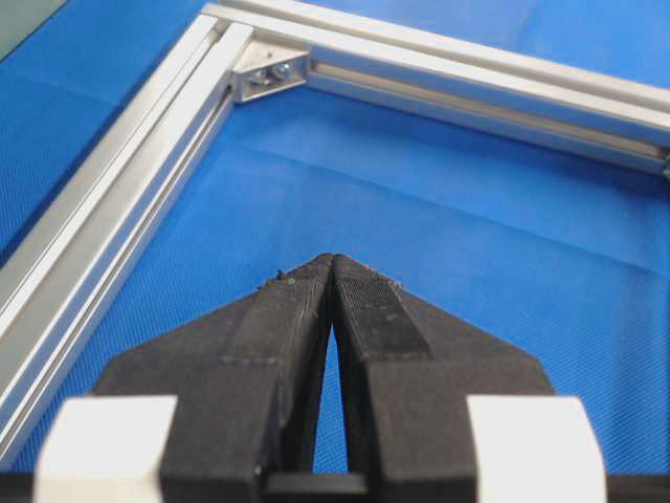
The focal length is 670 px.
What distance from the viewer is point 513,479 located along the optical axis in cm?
6.1

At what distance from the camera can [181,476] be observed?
0.060 metres

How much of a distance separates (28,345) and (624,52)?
34.8cm

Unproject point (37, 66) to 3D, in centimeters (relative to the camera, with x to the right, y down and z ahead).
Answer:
(-14.8, -9.3, 34.3)

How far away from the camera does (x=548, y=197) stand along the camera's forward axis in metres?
0.305

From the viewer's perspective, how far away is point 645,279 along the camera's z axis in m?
0.278

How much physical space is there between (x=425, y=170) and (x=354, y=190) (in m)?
0.037

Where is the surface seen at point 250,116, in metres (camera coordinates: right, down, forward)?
(-0.036, -0.064, 0.328)

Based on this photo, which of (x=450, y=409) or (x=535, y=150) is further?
(x=535, y=150)

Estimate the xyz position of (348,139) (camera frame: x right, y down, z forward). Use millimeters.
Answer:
(12, -52, 322)

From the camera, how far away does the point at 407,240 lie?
0.284 meters

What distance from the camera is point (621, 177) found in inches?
12.41

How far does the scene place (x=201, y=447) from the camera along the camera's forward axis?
0.063 metres

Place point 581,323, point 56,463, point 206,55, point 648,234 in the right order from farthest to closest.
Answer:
point 206,55 → point 648,234 → point 581,323 → point 56,463

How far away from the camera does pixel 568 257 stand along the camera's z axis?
283 millimetres

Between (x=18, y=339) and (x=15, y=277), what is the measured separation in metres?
0.027

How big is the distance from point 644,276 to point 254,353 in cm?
24.5

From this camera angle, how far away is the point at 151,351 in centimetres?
8.0

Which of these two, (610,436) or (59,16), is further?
(59,16)

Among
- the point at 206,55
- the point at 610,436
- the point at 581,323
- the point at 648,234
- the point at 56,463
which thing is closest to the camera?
the point at 56,463

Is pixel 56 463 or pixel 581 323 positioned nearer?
pixel 56 463

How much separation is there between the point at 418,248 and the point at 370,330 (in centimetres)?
19.5

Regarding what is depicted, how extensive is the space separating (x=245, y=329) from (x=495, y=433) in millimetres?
37
